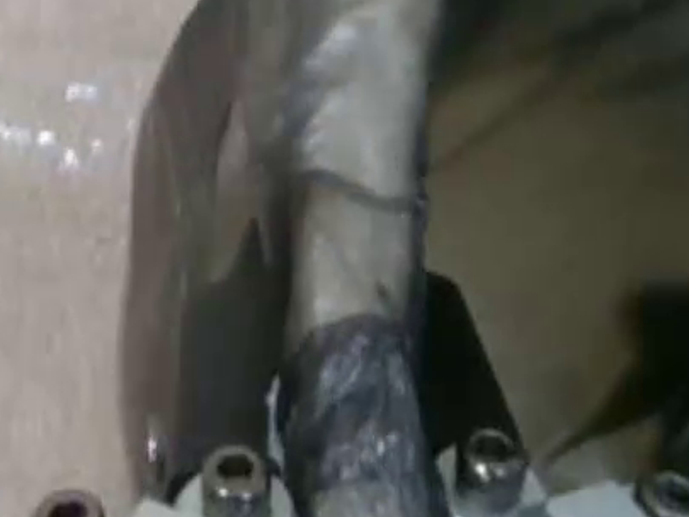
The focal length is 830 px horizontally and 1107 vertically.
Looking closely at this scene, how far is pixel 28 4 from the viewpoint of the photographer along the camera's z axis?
0.334 meters

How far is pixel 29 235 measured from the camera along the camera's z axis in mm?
304

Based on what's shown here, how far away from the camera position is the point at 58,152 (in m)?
0.320

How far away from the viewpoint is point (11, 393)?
283mm

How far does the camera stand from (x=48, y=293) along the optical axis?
301 millimetres

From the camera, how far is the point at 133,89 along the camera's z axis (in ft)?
1.121
